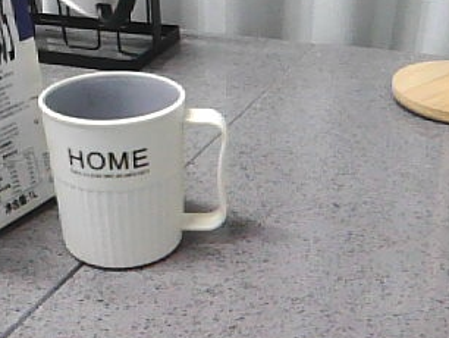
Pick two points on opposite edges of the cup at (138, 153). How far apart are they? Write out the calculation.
Actual size ≈ 11.7 cm
Edges: (124, 72), (158, 260)
Size in the image = √((158 − 124)² + (260 − 72)²) = 191 px
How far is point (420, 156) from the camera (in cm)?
56.3
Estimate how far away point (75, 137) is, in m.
0.389
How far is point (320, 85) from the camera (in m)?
0.697
